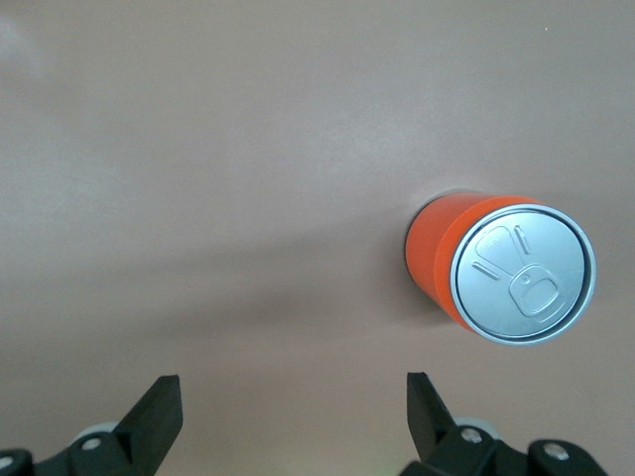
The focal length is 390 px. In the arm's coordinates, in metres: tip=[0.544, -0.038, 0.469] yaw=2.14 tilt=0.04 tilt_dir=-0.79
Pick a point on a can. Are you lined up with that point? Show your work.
Can: at (506, 263)
Where the gripper would land: (321, 239)
Error right in the image ≈ 0.214 m
Error up in the image ≈ -0.005 m
Image right, in the arm's axes = (cos(yaw), sin(yaw)) = (cos(2.14), sin(2.14)) = (-0.539, 0.842)
Image up, in the arm's axes = (-sin(yaw), cos(yaw)) = (-0.842, -0.539)
Move = error right * image right + error up * image up = 0.214 * (-0.539, 0.842) + (-0.005) * (-0.842, -0.539) = (-0.111, 0.183) m
New position = tip + move = (0.544, -0.038) + (-0.111, 0.183) = (0.433, 0.145) m
Length of the move = sqrt((-0.111)^2 + 0.183^2) = 0.214 m
Lined up (within 0.02 m)? 0.214 >= 0.02, so no
